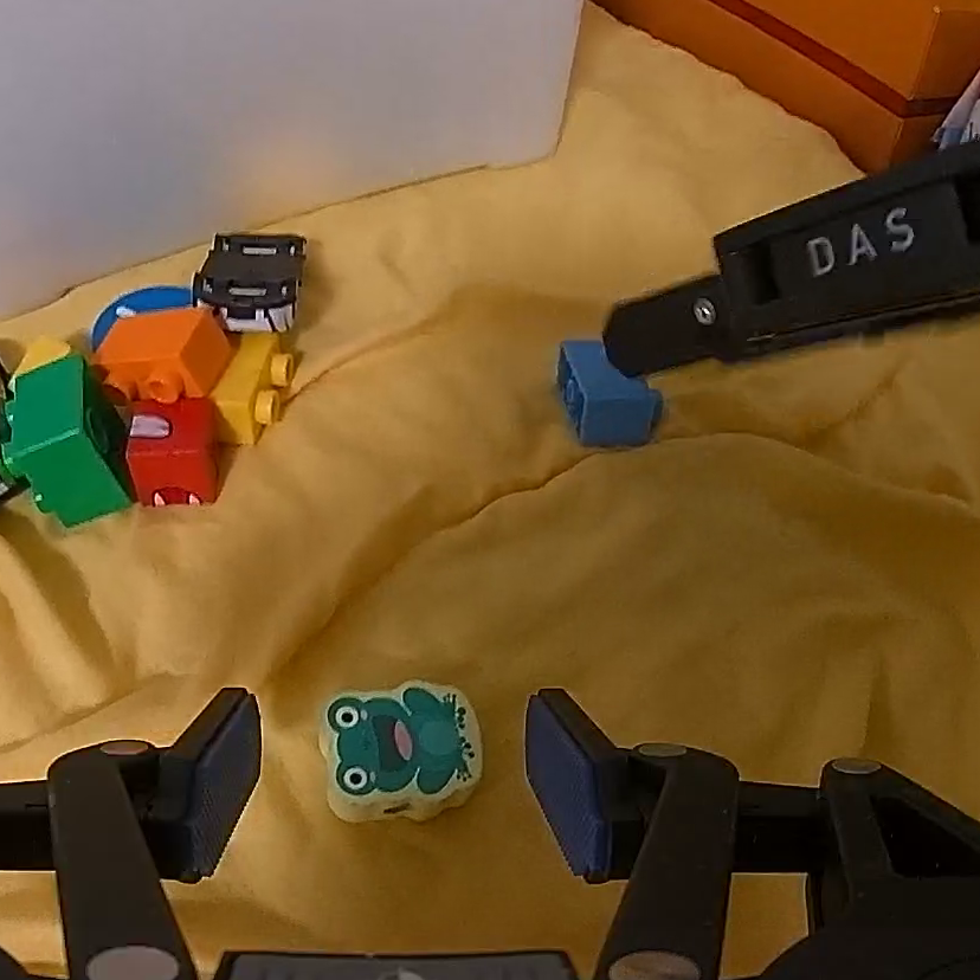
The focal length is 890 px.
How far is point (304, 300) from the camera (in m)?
0.27
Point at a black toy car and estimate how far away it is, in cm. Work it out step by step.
Location: (251, 279)
Endpoints: (194, 282), (302, 285)
Span in pixels = √((302 − 194)² + (285 − 282)²) = 108 px
Physical span ≈ 3.1 cm
Depth = focal length × physical span / span in pixels = 890 × 3.1 / 108 = 25.5 cm
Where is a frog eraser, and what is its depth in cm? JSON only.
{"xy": [401, 755], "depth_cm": 16.7}
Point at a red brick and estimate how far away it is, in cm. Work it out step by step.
Location: (174, 465)
Endpoints: (171, 401), (177, 504)
Span in pixels = √((177 − 171)² + (504 − 401)²) = 103 px
Physical span ≈ 2.6 cm
Depth = focal length × physical span / span in pixels = 890 × 2.6 / 103 = 22.5 cm
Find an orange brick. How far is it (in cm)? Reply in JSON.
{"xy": [162, 359], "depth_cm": 21.2}
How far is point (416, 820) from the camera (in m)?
0.17
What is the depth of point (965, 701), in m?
0.18
